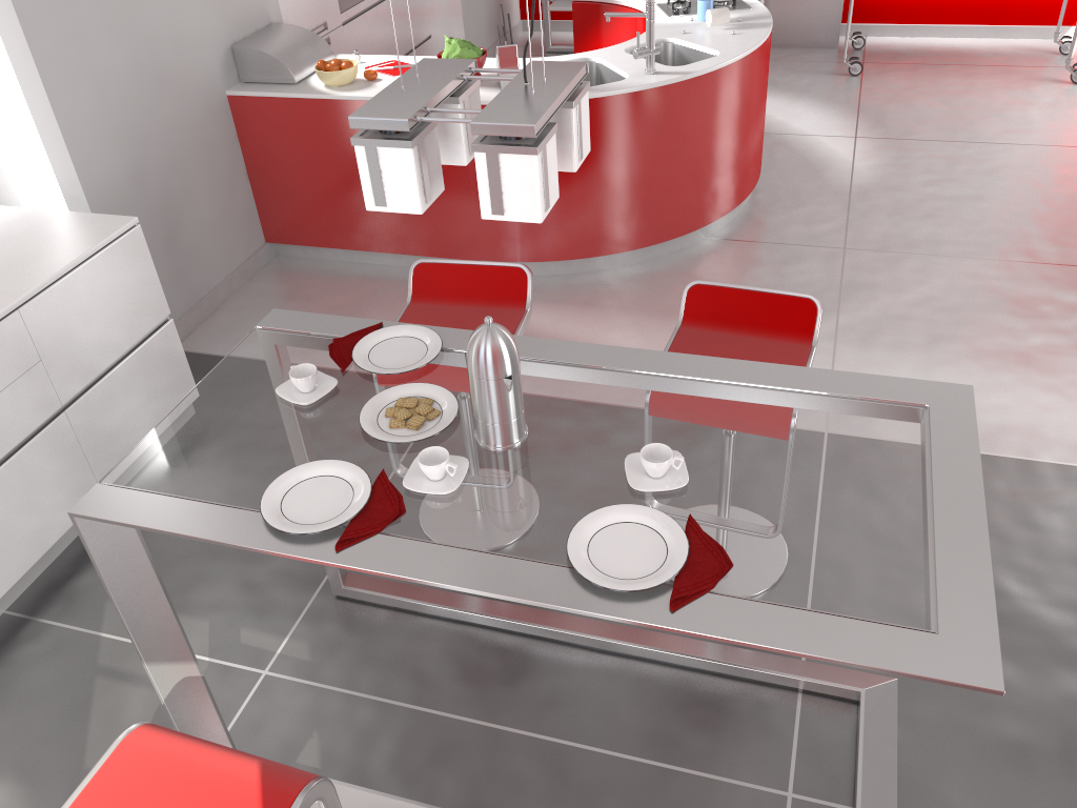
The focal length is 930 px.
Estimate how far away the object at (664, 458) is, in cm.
179.5
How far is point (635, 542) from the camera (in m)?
1.645
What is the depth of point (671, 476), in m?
1.805
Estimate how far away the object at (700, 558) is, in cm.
161.4
